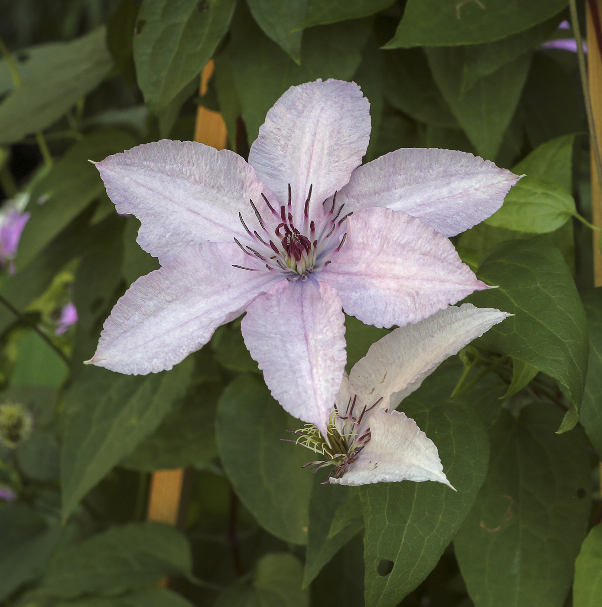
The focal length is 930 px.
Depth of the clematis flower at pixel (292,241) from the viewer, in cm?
30.4 centimeters
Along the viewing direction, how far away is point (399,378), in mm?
305 millimeters
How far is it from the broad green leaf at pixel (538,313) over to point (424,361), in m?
0.045 meters
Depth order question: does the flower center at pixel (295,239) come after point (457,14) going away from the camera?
no
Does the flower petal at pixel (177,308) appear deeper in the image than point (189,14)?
no
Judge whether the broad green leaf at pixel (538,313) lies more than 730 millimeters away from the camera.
no
